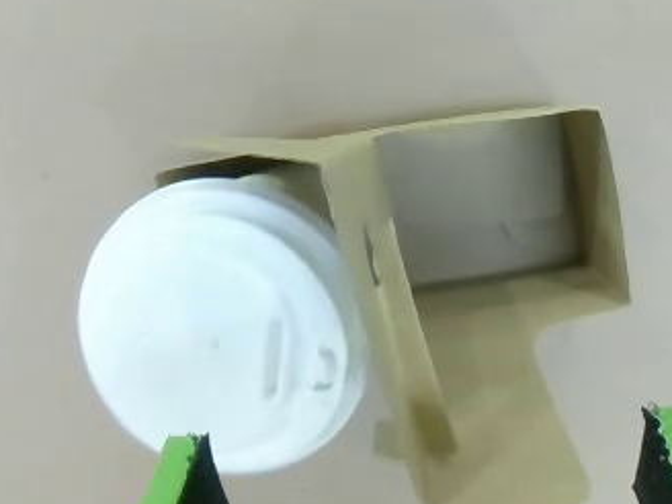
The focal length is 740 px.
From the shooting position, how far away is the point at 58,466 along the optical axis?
0.431 metres

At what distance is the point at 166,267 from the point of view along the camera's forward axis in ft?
0.725

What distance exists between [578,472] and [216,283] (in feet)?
0.888

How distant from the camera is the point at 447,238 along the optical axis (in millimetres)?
381

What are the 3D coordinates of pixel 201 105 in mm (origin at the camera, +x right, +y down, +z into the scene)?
(-72, -77, 386)

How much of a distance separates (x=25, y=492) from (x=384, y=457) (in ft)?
0.774

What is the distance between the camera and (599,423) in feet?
1.269

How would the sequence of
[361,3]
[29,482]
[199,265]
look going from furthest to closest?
[29,482] → [361,3] → [199,265]

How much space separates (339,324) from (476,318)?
179mm

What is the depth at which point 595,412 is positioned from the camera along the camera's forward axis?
0.386 m

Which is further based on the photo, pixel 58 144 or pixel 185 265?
pixel 58 144

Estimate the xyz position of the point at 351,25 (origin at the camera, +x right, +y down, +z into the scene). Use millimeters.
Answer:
(6, -116, 370)

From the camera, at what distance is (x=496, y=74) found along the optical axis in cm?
36.5

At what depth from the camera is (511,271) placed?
0.381 metres

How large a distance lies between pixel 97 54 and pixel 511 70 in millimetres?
224

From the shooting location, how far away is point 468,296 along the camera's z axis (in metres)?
0.384

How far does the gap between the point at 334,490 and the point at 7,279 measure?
22.9cm

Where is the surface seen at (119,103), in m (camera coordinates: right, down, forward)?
(-0.120, -0.080, 0.391)

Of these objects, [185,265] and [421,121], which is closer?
[185,265]

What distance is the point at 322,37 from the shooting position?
0.373 m

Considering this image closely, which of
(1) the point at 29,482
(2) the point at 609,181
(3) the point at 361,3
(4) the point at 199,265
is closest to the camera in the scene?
(4) the point at 199,265

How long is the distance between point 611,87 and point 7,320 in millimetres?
369

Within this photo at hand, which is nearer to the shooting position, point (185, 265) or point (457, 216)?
point (185, 265)
